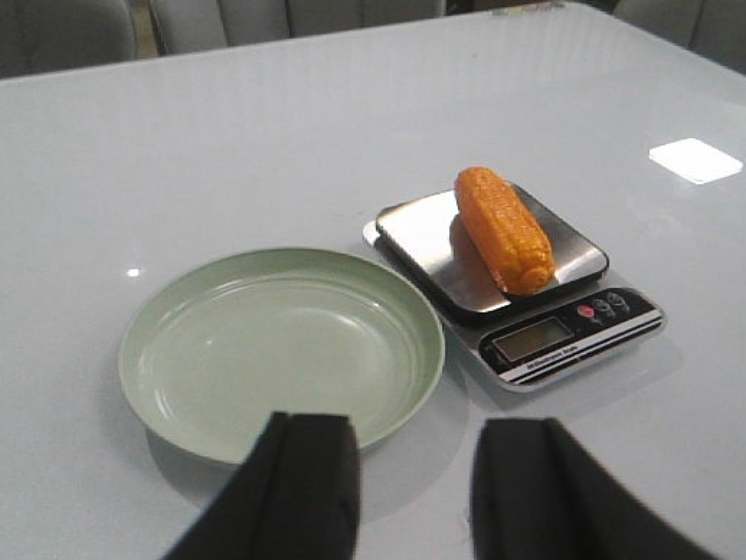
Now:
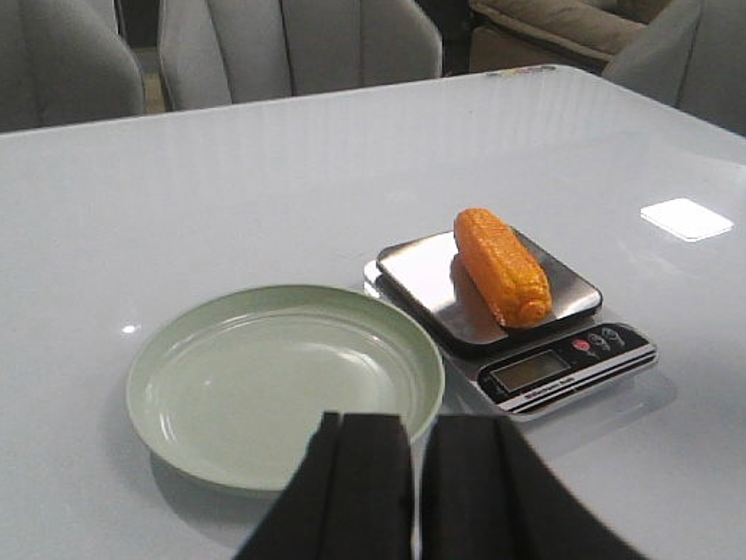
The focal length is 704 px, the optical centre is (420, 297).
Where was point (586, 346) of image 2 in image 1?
[591, 312]
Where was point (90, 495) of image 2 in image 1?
[86, 470]
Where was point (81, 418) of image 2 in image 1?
[76, 388]
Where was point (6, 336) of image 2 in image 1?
out of view
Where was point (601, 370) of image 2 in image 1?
[605, 338]
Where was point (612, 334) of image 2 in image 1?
[618, 300]
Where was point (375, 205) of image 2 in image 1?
[375, 158]
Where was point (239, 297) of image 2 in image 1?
[235, 261]
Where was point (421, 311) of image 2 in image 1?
[421, 276]
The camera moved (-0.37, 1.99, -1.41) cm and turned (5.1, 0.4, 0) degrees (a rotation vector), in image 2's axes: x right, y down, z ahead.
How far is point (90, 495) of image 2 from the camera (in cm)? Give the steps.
Match in image 1: (86, 470)
Lens distortion: small
Corrected for the turn = (86, 470) rotated by (-5.1, -0.4, 0) degrees = (71, 539)
Shift in y = 539 - 495 = 44 px
Pixels from centre = 539 - 297 = 242 px
Depth = (focal length · move down - pixels from centre · move ahead) / shift = (704 · 1.99 - 242 · (-1.41)) / 44 = (1400.96 - (-341.22)) / 44 = 1742.18 / 44 = 39.6 cm
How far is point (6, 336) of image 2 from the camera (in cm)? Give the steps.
Match in image 1: out of view, so can't triangulate
Depth by eye ≈ 51.0 cm
